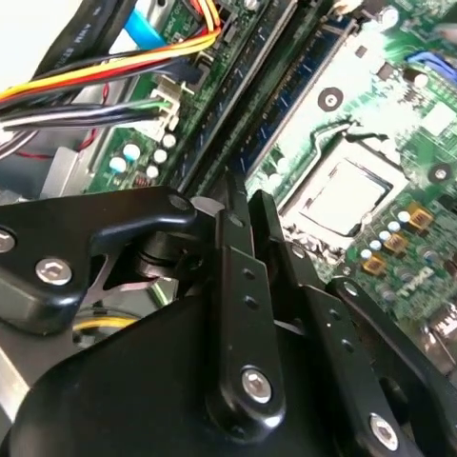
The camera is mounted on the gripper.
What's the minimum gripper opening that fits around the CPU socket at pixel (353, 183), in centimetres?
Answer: 5.5 cm
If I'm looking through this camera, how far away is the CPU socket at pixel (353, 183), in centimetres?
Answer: 19.2 cm
